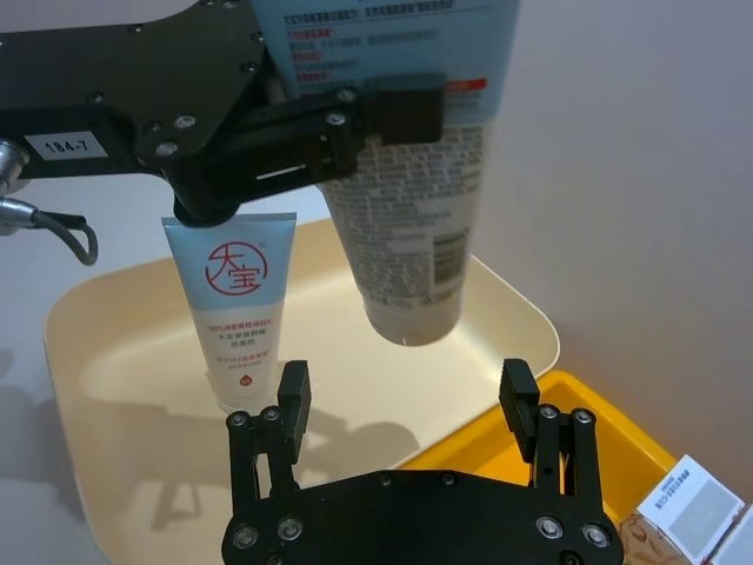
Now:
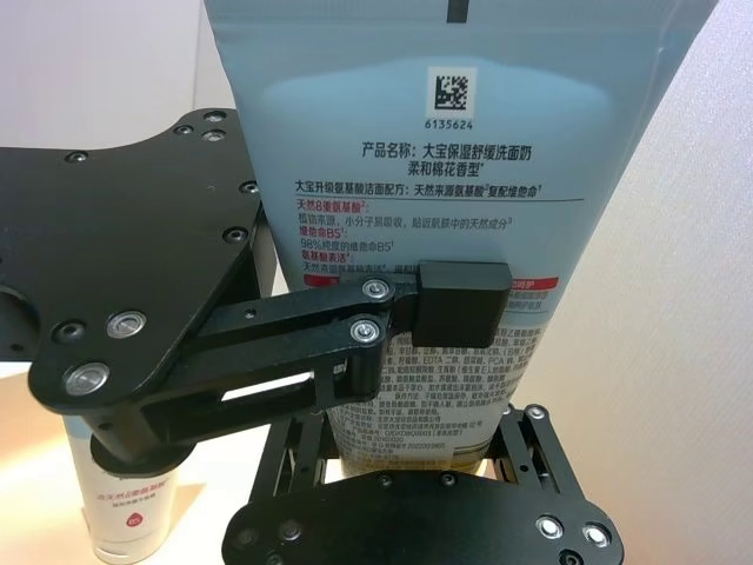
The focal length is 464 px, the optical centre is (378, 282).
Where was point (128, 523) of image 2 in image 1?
[241, 382]
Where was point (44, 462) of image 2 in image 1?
[175, 336]
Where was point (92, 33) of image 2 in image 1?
out of view
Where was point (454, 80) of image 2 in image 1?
out of view
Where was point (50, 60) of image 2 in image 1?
out of view
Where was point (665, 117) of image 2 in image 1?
out of view
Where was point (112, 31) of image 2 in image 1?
out of view
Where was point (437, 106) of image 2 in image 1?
out of view
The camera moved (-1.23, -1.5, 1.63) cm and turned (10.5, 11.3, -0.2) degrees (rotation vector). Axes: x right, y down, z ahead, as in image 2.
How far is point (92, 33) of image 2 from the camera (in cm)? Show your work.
Match in image 1: out of view, so can't triangulate
Depth by eye ≈ 51.4 cm
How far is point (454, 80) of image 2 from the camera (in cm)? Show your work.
Match in image 1: out of view, so can't triangulate
Depth by eye ≈ 6.2 cm
